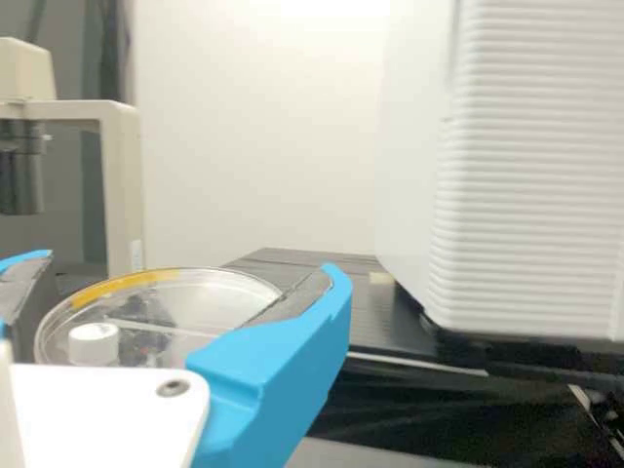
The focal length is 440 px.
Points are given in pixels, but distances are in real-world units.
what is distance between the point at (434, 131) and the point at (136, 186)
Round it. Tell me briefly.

Around 14 in, point to point.

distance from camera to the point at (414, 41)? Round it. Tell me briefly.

19 in.

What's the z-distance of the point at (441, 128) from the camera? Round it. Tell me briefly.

Looks like 14 in.

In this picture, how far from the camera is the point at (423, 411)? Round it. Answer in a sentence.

That's 26 in.

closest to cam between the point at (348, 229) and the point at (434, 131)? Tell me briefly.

The point at (434, 131).

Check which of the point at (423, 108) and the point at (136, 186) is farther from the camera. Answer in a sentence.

My answer is the point at (136, 186).

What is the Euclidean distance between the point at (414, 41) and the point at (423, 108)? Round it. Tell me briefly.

About 4 in, straight-line.

